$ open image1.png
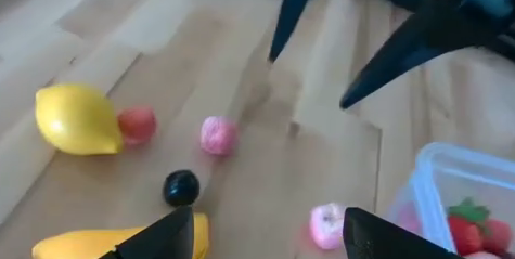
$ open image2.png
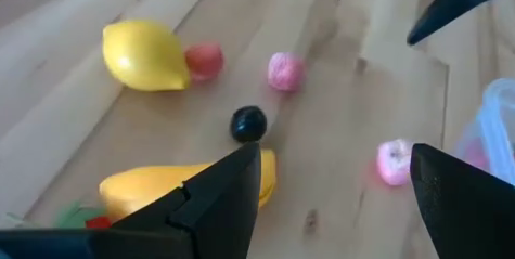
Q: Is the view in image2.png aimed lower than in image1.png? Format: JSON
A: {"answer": "yes"}
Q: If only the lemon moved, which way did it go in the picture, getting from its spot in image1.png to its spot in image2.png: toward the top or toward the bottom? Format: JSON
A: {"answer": "toward the top"}
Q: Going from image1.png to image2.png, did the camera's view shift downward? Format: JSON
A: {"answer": "yes"}
